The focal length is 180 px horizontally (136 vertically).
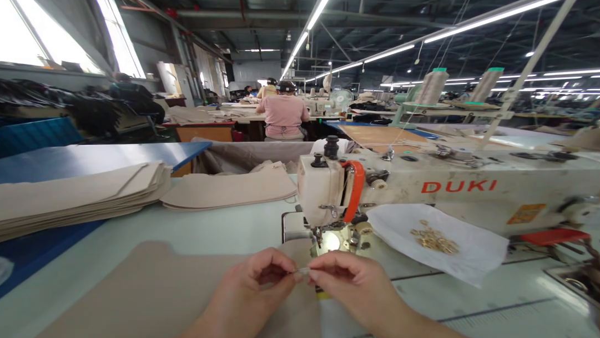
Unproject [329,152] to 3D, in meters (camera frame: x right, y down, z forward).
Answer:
(0.040, -0.030, 0.233)

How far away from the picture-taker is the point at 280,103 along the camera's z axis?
1.445 m

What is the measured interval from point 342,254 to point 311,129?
6.693 ft

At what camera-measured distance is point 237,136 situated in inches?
66.85

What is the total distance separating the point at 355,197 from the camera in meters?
0.180

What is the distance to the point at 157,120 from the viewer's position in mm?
3314

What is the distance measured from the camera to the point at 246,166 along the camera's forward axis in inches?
42.45

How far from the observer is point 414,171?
8.30 inches

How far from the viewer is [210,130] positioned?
1578 millimetres

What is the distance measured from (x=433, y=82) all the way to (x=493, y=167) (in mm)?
404

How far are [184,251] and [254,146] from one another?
799 mm

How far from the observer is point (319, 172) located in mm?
205

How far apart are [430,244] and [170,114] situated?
1.991 meters

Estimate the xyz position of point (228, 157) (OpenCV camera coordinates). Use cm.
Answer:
(-41.5, -9.0, 106.5)

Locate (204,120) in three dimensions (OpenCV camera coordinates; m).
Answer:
(-0.865, -0.600, 1.644)

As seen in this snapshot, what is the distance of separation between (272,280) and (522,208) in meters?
0.389

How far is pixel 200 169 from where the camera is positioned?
104.7 centimetres
